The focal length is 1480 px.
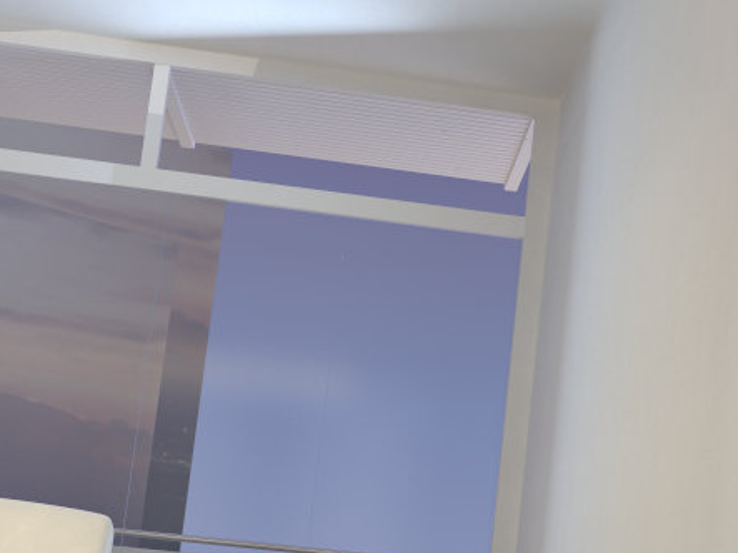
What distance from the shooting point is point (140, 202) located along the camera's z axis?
8.55 meters

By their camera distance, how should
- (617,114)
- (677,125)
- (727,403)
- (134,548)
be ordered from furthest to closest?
(134,548) → (617,114) → (677,125) → (727,403)

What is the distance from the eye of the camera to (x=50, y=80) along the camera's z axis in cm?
935

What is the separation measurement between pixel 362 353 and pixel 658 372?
12.6 feet

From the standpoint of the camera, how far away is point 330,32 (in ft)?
26.7

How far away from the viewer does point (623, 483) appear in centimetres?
503

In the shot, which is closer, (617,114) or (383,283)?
(617,114)

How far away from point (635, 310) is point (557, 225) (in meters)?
2.84

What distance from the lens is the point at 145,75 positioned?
29.6 ft

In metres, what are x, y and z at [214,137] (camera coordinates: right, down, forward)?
(-1.00, -0.90, 10.03)

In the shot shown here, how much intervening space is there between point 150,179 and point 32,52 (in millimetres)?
1058

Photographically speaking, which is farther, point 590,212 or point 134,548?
point 134,548

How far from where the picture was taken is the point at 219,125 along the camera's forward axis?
32.0 feet

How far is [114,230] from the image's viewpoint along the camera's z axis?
851cm

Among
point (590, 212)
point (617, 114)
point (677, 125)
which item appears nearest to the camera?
point (677, 125)

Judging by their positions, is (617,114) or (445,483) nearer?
(617,114)

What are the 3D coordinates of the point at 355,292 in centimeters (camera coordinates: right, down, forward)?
(-7, 9, 846)

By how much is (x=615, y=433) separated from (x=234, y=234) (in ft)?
12.1

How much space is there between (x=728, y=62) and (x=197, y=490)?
4803mm

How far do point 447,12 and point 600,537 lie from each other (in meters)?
3.26

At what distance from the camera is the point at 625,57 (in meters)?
6.27

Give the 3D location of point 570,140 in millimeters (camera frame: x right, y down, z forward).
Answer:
(1077, -727, 7910)

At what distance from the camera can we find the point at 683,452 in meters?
4.14
